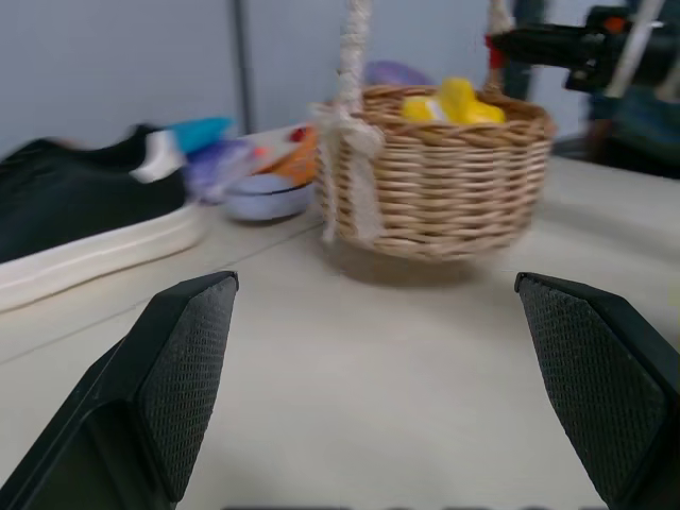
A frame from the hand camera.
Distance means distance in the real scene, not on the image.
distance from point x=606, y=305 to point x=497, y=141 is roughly 21 cm
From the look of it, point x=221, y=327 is 9 cm from the camera.
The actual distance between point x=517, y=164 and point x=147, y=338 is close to 27 cm.
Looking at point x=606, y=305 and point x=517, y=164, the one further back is point x=517, y=164.
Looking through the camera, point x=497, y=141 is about 26 cm away.
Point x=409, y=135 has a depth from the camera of 27 cm.
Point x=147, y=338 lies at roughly 7 cm from the camera.
